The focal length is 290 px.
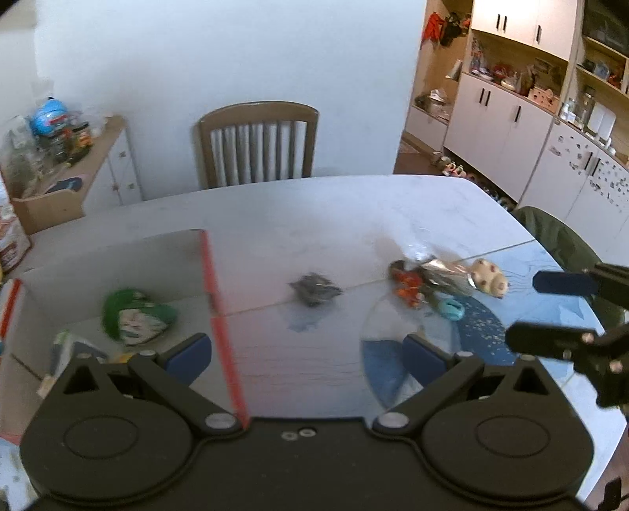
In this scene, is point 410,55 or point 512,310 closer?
point 512,310

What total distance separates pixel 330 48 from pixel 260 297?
3.459ft

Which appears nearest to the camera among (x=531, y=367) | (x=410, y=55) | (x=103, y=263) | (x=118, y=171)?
(x=531, y=367)

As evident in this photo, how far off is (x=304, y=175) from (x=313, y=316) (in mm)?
890

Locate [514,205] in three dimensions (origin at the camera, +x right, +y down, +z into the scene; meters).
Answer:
(1.594, -0.483, 1.827)

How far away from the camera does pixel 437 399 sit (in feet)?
0.21

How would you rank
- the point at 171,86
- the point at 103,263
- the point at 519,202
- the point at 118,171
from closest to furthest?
the point at 103,263, the point at 118,171, the point at 171,86, the point at 519,202

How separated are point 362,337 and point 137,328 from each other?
26.4 centimetres

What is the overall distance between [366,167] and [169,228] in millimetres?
1159

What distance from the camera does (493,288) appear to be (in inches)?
15.04

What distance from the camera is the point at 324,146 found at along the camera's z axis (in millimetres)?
1238

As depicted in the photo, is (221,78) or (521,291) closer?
(521,291)

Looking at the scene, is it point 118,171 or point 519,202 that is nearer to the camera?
point 118,171

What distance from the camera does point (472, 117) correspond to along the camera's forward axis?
1.93 m

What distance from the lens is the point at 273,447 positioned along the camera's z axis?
5.1 centimetres

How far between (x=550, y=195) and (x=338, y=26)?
1728 mm

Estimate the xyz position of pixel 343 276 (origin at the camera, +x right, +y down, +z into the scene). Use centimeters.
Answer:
(4.8, 1.2, 41.2)

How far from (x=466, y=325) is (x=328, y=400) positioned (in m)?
0.22

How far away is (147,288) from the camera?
324mm

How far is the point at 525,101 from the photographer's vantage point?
55.65 inches

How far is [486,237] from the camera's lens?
513 mm

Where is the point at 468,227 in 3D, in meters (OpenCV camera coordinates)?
(0.323, -0.083, 0.528)

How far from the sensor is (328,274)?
41.3cm
